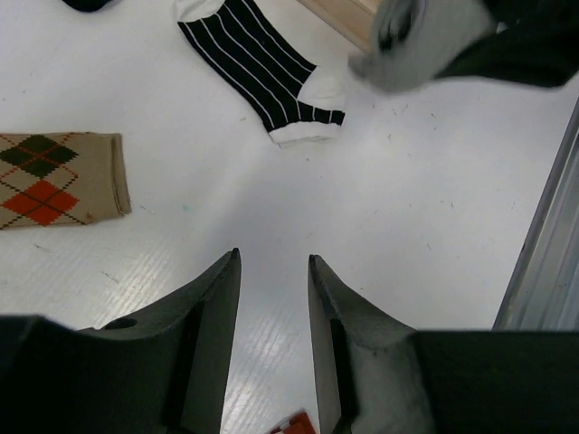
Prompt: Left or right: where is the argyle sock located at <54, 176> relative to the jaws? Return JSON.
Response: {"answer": "left"}

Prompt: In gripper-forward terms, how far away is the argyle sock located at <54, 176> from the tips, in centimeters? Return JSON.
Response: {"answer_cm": 12.7}

